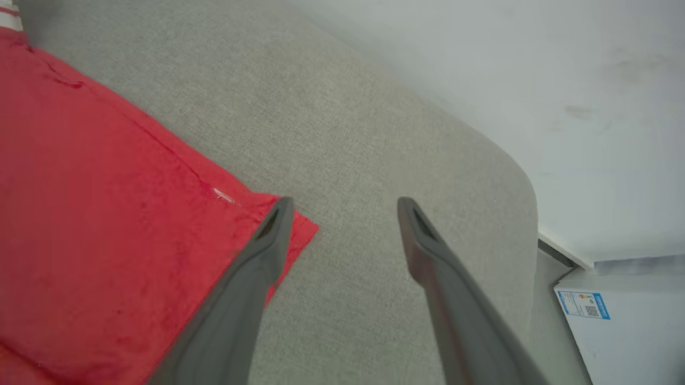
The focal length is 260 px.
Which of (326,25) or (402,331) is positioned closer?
(402,331)

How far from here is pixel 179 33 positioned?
0.812 ft

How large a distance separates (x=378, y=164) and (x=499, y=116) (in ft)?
1.18

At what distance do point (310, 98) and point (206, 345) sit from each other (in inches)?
9.90

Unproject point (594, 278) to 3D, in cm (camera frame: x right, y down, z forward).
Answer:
(69.7, 24.9, 69.0)

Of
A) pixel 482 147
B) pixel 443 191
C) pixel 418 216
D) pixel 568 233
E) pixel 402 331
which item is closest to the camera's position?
pixel 418 216

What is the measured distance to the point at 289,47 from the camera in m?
0.29

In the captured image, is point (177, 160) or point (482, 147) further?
point (482, 147)

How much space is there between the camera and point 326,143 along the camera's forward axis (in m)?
0.26

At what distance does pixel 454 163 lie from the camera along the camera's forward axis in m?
0.32

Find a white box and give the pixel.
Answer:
(631, 331)

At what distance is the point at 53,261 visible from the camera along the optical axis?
16.4cm

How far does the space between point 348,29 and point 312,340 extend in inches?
19.65

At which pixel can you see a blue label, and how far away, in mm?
(583, 305), 686 mm

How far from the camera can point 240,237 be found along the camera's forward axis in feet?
0.67

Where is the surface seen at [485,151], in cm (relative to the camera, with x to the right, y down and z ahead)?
(19.7, -5.1, 35.7)

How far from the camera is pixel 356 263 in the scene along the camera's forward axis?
230 mm

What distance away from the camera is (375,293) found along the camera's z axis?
0.749 feet

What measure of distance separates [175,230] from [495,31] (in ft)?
1.59
